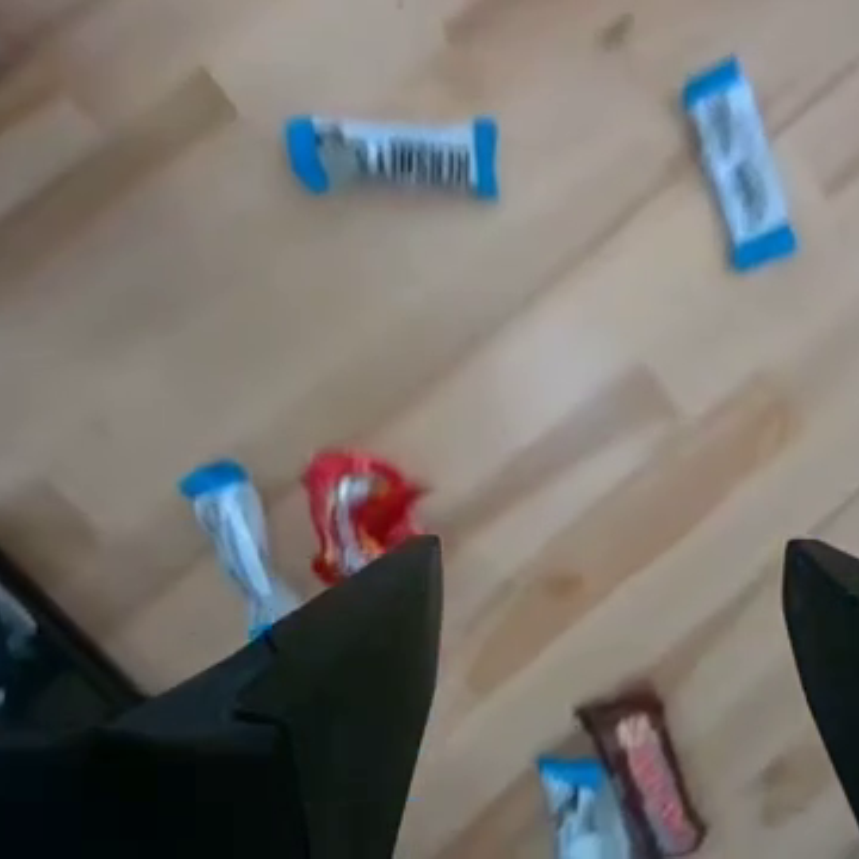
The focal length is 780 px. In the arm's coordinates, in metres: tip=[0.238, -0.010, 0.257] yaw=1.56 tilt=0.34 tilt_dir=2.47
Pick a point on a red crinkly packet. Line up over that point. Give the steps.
Red crinkly packet: at (356, 511)
Where the gripper would land: (451, 432)
Error right in the picture ≈ -0.045 m
Error up in the picture ≈ -0.032 m
Picture right, in the arm's axes = (cos(yaw), sin(yaw)) = (cos(1.56), sin(1.56)) = (0.011, 1.000)
Picture up, in the arm's axes = (-sin(yaw), cos(yaw)) = (-1.000, 0.011)
Move = error right · picture right + error up · picture up = -0.045 · (0.011, 1.000) + (-0.032) · (-1.000, 0.011) = (0.032, -0.045) m
Goal = tip + move = (0.238, -0.010) + (0.032, -0.045) = (0.270, -0.055) m
Distance to move = √(0.032² + (-0.045)²) = 0.055 m
Already lined up (within 0.02 m)? 0.055 ≥ 0.02, so no
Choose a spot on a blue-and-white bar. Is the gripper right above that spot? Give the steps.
Blue-and-white bar: at (235, 530)
Where the gripper would land: (451, 432)
Error right in the picture ≈ -0.097 m
Error up in the picture ≈ -0.039 m
Picture right, in the arm's axes = (cos(yaw), sin(yaw)) = (cos(1.56), sin(1.56)) = (0.011, 1.000)
Picture up, in the arm's axes = (-sin(yaw), cos(yaw)) = (-1.000, 0.011)
Move = error right · picture right + error up · picture up = -0.097 · (0.011, 1.000) + (-0.039) · (-1.000, 0.011) = (0.038, -0.097) m
Goal = tip + move = (0.238, -0.010) + (0.038, -0.097) = (0.276, -0.107) m
Distance to move = √(0.038² + (-0.097)²) = 0.104 m
Lined up (within 0.02 m)? 0.104 ≥ 0.02, so no
